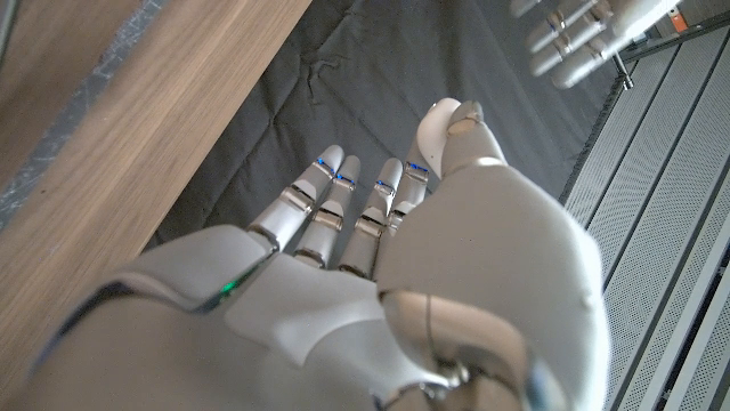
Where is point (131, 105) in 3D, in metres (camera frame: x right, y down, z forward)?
(-0.199, -0.084, 0.212)

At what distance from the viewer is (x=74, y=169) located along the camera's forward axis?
19.7cm

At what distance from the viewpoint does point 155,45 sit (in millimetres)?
199

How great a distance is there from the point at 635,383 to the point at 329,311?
1.423 meters

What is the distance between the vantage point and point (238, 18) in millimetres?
279

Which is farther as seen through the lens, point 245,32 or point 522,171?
point 522,171

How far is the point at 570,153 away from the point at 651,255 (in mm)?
744

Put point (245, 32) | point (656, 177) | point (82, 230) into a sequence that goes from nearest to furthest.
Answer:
point (82, 230) < point (245, 32) < point (656, 177)

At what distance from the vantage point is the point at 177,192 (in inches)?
15.62

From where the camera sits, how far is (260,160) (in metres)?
0.450

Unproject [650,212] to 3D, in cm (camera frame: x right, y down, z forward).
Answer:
(126.9, -0.6, 114.7)

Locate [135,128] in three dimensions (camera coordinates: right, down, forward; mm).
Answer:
(-214, -72, 231)

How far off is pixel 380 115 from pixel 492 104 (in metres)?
0.311

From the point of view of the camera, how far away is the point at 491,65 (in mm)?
622

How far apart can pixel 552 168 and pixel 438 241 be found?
86.1 cm

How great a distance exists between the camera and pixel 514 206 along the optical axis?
0.200 feet

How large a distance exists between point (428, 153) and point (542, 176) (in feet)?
2.499

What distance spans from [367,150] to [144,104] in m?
0.358

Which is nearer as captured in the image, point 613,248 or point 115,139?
point 115,139

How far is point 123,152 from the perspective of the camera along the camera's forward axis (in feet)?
0.774

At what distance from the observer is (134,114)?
0.220m

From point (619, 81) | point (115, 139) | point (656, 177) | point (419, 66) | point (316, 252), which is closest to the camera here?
point (316, 252)

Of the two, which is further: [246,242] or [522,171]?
[522,171]
